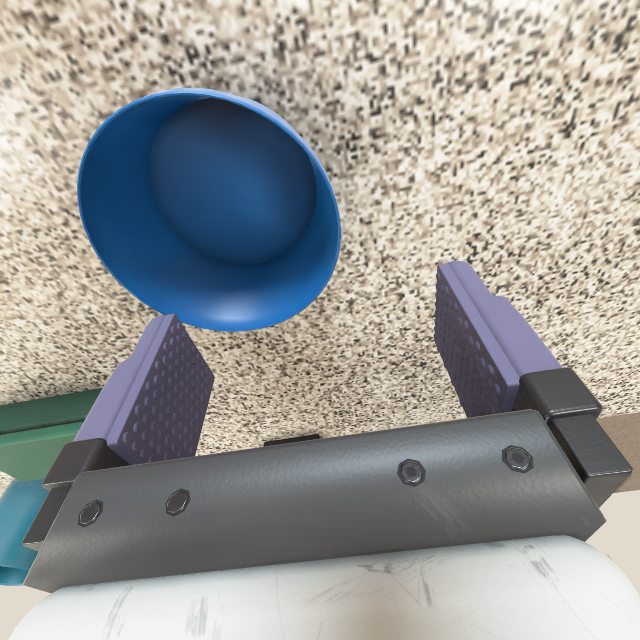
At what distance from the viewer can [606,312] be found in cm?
24.9

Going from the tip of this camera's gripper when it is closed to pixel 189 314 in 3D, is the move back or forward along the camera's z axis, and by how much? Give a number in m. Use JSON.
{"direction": "forward", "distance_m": 0.032}

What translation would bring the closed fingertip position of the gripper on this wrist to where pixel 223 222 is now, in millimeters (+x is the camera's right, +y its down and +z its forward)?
(-49, -55, 48)

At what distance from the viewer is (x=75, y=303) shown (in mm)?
224

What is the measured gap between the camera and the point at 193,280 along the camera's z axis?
0.176 meters

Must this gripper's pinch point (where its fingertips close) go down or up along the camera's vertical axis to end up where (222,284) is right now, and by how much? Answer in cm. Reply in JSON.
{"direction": "up", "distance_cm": 2.2}

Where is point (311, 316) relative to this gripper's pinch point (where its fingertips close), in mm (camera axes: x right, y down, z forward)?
(-3, -5, 109)

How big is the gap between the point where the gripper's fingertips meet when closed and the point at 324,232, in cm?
5.1

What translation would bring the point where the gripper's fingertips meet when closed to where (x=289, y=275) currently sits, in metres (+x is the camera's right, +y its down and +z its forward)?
(-0.013, -0.026, 0.047)

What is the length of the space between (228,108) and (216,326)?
0.098m

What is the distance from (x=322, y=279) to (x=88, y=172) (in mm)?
96

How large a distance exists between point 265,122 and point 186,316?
96mm

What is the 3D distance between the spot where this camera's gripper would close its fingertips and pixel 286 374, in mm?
157

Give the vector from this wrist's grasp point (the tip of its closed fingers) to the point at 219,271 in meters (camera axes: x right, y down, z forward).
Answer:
(-0.053, -0.030, 0.057)

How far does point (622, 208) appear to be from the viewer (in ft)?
0.642

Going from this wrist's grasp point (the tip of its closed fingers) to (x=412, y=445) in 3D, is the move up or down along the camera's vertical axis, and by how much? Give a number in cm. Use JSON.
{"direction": "down", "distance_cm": 2.0}

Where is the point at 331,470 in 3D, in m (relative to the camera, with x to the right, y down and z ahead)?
(0.002, 0.028, 0.061)

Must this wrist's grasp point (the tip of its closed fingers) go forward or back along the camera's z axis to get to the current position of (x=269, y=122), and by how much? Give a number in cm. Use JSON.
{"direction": "forward", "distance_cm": 1.8}

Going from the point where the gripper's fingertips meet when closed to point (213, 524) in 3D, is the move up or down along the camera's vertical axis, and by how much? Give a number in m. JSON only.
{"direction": "down", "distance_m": 0.033}

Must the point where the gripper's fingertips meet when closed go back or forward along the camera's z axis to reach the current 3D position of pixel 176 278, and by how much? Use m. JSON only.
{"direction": "forward", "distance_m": 0.038}
